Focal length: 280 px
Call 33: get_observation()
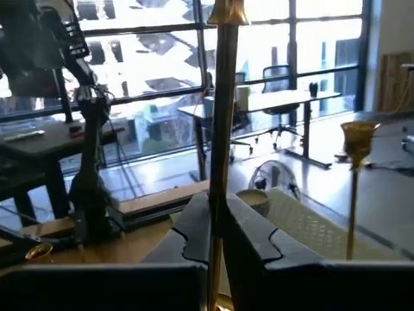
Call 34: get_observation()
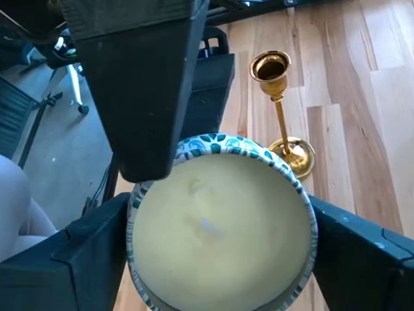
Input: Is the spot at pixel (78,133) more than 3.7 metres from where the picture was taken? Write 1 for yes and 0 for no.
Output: 0
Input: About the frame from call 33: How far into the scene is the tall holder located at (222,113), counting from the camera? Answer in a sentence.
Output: The picture puts the tall holder located at (222,113) at a depth of 0.09 metres.
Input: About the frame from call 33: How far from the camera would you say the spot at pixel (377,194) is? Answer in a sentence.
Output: In camera coordinates, the spot at pixel (377,194) has a depth of 2.53 metres.
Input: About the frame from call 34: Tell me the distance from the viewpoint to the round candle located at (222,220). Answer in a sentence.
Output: From the lens, the round candle located at (222,220) is about 0.09 metres away.
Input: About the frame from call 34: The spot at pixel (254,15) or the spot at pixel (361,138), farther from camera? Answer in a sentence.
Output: Of the pair the spot at pixel (254,15) and the spot at pixel (361,138), the one farther out is the spot at pixel (254,15).
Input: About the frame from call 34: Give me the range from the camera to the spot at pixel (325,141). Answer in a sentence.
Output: The spot at pixel (325,141) has a depth from the camera of 0.39 metres.
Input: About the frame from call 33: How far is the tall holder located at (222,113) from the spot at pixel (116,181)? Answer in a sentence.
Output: The Euclidean distance from the tall holder located at (222,113) to the spot at pixel (116,181) measures 3.35 metres.
